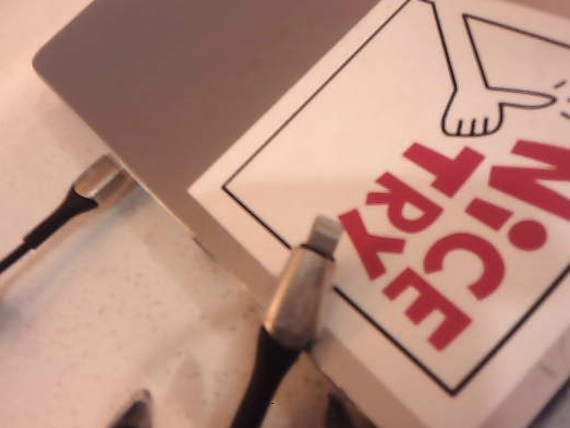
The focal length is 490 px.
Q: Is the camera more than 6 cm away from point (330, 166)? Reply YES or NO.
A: YES
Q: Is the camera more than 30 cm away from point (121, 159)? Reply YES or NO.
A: NO
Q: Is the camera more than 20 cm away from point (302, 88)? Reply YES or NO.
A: NO
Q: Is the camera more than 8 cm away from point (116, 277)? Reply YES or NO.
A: YES
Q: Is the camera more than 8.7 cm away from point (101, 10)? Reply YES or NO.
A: YES
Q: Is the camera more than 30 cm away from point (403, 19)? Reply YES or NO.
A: NO
